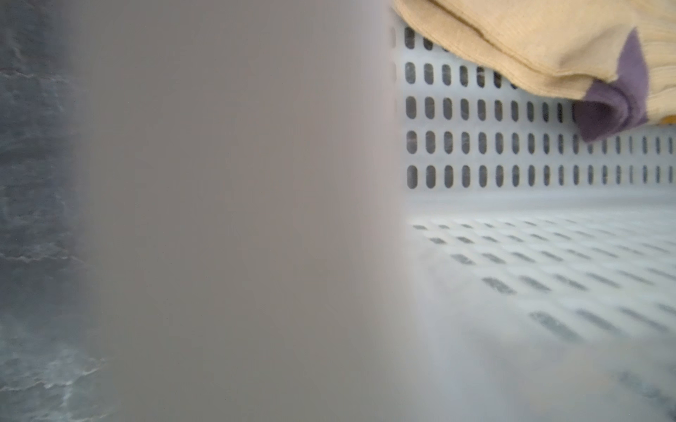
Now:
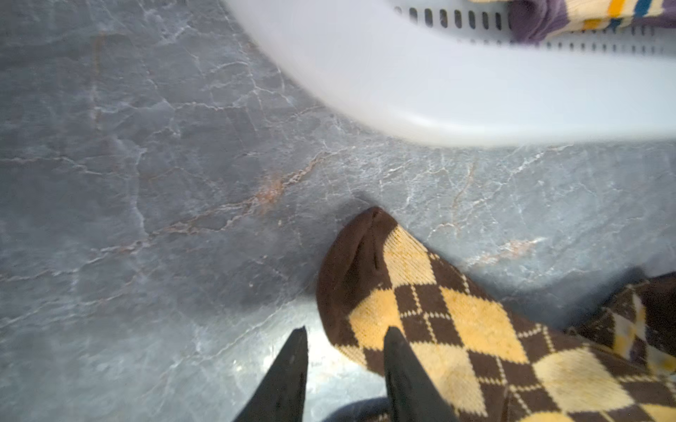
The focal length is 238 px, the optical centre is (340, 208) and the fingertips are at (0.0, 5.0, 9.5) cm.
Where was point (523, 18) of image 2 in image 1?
[593, 119]
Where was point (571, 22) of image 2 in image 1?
[651, 120]
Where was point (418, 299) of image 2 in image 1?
out of view
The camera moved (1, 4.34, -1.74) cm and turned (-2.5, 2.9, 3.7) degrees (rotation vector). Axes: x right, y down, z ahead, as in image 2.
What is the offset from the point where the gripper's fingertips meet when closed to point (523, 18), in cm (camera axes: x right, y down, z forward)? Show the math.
In image 1: (593, 119)
Lens distortion: small, but non-square pixels can throw off triangulation
Estimated depth ≈ 13.7 cm
Right of the camera ≈ 10.6 cm
Down from the camera ≈ -10.3 cm
Offset = (right, down, depth) - fingertips = (10.6, -10.3, 13.7) - (0.0, 5.0, 9.5) = (10.6, -15.3, 4.2) cm
Would closing now pinch that exact spot? no
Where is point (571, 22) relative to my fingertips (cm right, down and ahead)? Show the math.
In image 1: (651, 120)
Lens distortion: small, but non-square pixels can throw off triangulation
Estimated depth ≈ 14.5 cm
Right of the camera ≈ 14.2 cm
Down from the camera ≈ -10.7 cm
Offset = (right, down, depth) - fingertips = (14.2, -10.7, 14.5) - (0.0, 5.0, 9.5) = (14.2, -15.7, 5.0) cm
Would closing now pinch that exact spot? no
